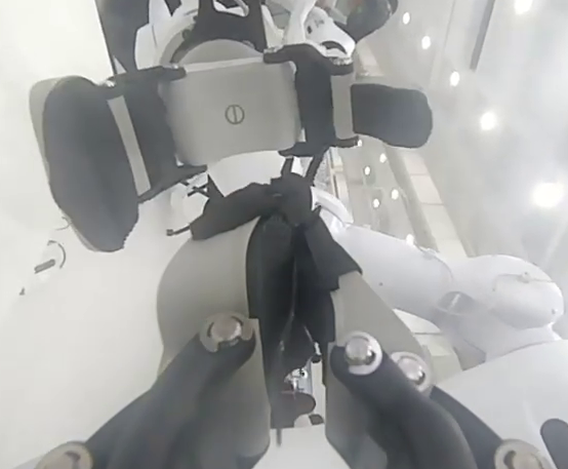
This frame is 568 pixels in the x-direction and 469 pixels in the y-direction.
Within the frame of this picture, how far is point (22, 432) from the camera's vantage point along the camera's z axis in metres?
1.647

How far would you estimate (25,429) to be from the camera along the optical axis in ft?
5.439

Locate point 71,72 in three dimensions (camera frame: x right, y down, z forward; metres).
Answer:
(-0.254, -0.195, 0.564)

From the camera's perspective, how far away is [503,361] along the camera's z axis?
44.1cm

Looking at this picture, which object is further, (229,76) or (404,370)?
(229,76)

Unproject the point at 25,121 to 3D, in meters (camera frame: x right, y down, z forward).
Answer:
(-0.253, -0.112, 0.465)

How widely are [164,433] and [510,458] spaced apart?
0.055 metres

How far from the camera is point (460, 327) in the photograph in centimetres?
55.6

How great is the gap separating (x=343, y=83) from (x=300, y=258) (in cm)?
9.1

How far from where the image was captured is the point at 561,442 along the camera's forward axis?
1.150 feet

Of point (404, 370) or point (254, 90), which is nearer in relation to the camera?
point (404, 370)

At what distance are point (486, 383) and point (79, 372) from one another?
1987 mm

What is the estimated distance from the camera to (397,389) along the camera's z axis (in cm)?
8.1

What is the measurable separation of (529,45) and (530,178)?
152.5cm

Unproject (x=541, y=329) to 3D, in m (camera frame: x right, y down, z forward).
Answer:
(0.309, 0.113, 0.529)

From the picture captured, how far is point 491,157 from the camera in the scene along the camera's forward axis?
5.825m

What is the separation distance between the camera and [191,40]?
0.840 feet

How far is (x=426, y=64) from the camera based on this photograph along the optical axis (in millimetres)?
6946

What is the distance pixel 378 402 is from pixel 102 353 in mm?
2406

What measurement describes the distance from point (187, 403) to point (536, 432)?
384mm
